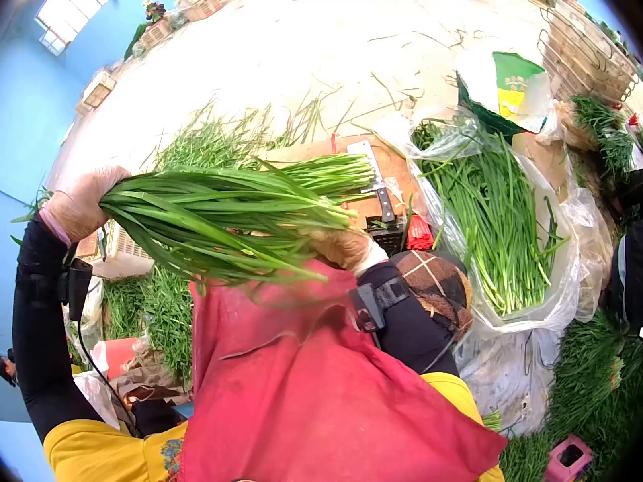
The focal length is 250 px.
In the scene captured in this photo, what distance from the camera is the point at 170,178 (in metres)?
0.242

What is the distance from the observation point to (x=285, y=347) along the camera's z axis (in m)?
0.309

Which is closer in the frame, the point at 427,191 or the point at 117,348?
the point at 427,191

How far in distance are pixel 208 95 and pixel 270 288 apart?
1.727m

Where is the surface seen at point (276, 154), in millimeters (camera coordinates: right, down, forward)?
(-144, -279, 757)

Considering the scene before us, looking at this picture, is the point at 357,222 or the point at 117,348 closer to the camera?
the point at 357,222

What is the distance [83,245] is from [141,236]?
1.263 meters

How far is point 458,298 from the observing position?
1.299ft

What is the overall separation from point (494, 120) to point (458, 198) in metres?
0.275

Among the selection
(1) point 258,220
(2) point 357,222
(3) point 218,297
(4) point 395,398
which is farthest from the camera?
(2) point 357,222

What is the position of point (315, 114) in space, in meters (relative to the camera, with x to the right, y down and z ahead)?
(-0.025, -0.639, 1.132)

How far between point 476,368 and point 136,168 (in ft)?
7.465

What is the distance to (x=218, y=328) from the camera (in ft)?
1.408

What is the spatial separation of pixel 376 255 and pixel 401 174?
14.39 inches

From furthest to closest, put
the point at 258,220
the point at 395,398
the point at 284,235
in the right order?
the point at 284,235, the point at 258,220, the point at 395,398

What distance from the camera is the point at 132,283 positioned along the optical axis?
3.345 feet

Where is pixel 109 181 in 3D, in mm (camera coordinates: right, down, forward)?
(-235, -68, 194)

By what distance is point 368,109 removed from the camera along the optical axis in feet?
3.524

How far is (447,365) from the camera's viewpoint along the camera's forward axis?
0.956 ft

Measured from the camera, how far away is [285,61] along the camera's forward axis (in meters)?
1.362

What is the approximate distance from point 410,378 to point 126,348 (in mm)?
1298

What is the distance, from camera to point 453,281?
1.304 ft
